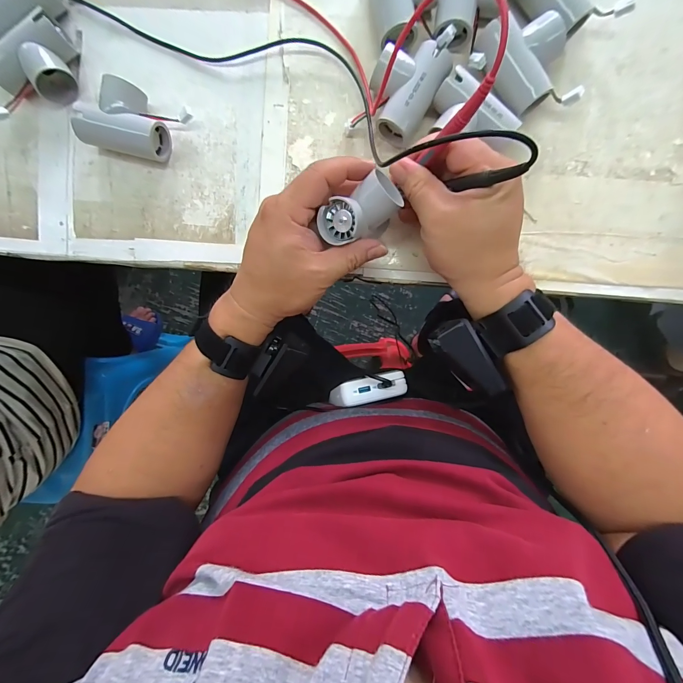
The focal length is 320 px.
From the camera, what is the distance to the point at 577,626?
0.141 m

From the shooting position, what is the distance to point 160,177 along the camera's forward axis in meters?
0.321

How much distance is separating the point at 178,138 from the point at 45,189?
146mm

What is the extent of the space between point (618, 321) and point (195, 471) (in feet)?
4.278

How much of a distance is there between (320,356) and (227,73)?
0.352 m

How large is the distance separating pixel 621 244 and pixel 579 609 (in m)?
0.308

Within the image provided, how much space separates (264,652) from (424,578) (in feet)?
0.273

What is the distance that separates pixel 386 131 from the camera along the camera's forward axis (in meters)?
0.302

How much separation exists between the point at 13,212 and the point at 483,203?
1.454 ft

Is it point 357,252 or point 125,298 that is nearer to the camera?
point 357,252

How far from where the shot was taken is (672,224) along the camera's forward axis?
301 mm

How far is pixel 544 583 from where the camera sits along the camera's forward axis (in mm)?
159

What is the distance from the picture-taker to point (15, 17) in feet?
0.945

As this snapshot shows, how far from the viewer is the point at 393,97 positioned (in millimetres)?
279

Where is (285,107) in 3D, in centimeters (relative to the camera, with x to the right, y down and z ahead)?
(-5.3, -22.3, 30.9)

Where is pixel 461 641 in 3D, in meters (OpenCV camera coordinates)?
(0.053, 0.132, 0.143)

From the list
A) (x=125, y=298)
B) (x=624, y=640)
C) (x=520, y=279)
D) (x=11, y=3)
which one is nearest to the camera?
(x=624, y=640)

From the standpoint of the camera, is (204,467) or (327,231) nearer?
(327,231)

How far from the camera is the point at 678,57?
0.294 m

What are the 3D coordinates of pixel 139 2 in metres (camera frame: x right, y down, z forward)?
(-0.195, -0.328, 0.314)

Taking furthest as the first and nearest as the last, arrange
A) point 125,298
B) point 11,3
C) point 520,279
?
1. point 125,298
2. point 11,3
3. point 520,279

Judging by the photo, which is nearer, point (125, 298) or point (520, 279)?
point (520, 279)

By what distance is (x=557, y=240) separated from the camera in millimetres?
309
